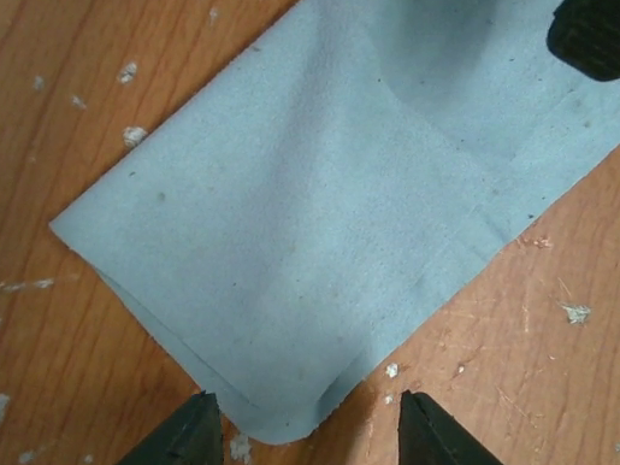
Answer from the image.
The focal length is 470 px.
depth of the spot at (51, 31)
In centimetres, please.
~9.9 centimetres

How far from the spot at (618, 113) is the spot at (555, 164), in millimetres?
~21 millimetres

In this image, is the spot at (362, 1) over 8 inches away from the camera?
No

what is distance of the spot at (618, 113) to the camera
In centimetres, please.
~11.7 centimetres

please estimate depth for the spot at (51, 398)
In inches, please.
~3.8 inches

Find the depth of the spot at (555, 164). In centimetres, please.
~11.4 centimetres

